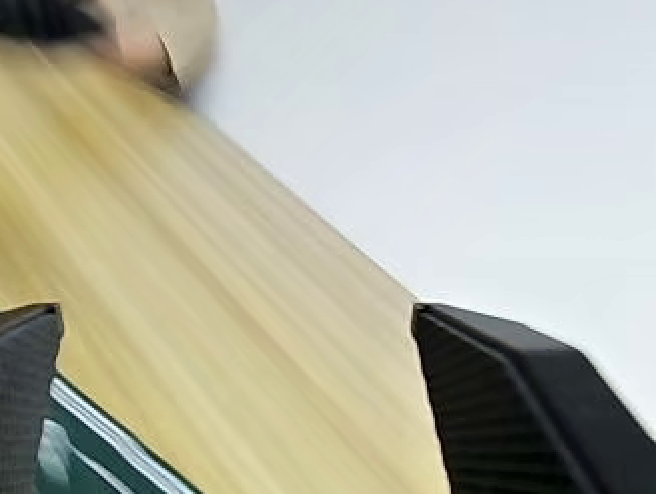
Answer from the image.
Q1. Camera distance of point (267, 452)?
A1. 0.33 meters

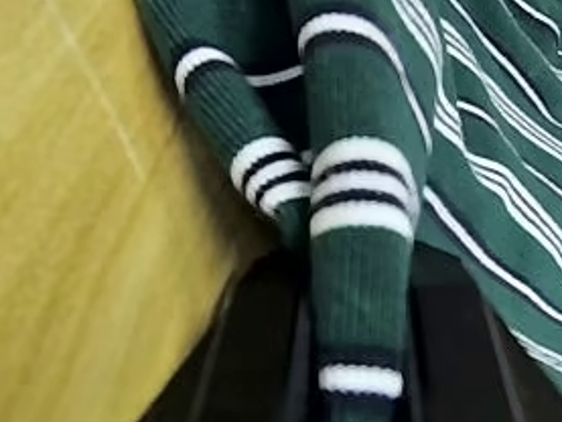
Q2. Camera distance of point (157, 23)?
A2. 0.09 meters

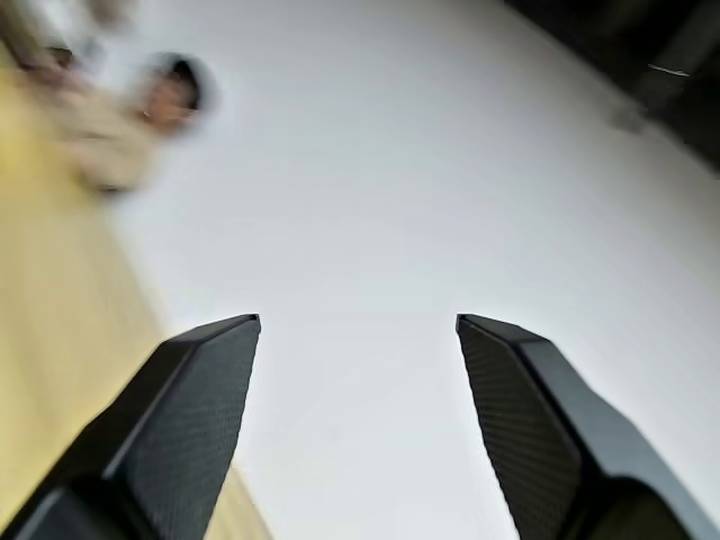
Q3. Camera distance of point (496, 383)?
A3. 0.08 meters

